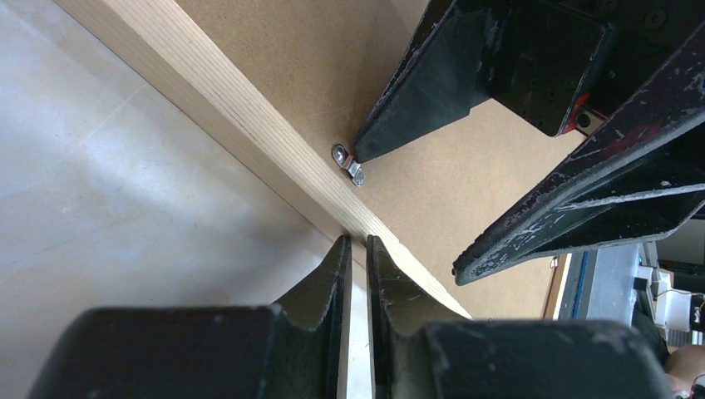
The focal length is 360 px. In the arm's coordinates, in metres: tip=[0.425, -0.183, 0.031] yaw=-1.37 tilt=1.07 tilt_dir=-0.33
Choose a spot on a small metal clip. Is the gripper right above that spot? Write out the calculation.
Small metal clip: at (343, 158)
Spot straight below the gripper: (358, 246)
Error right in the picture ≈ -0.003 m
Error up in the picture ≈ 0.037 m
Picture right, in the arm's axes = (cos(yaw), sin(yaw)) = (cos(-1.37), sin(-1.37)) = (0.199, -0.980)
Picture up, in the arm's axes = (-sin(yaw), cos(yaw)) = (0.980, 0.199)
Move = error right * picture right + error up * picture up = -0.003 * (0.199, -0.980) + 0.037 * (0.980, 0.199) = (0.036, 0.010) m
Goal = tip + move = (0.425, -0.183) + (0.036, 0.010) = (0.461, -0.173) m
Length of the move = sqrt(0.036^2 + 0.010^2) = 0.037 m
Lined up (within 0.02 m)? 0.037 >= 0.02, so no
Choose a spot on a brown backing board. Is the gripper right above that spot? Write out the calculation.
Brown backing board: at (314, 49)
Spot straight below the gripper: (358, 246)
Error right in the picture ≈ -0.019 m
Error up in the picture ≈ 0.078 m
Picture right, in the arm's axes = (cos(yaw), sin(yaw)) = (cos(-1.37), sin(-1.37)) = (0.199, -0.980)
Picture up, in the arm's axes = (-sin(yaw), cos(yaw)) = (0.980, 0.199)
Move = error right * picture right + error up * picture up = -0.019 * (0.199, -0.980) + 0.078 * (0.980, 0.199) = (0.073, 0.034) m
Goal = tip + move = (0.425, -0.183) + (0.073, 0.034) = (0.498, -0.149) m
Length of the move = sqrt(0.073^2 + 0.034^2) = 0.081 m
Lined up (within 0.02 m)? 0.081 >= 0.02, so no
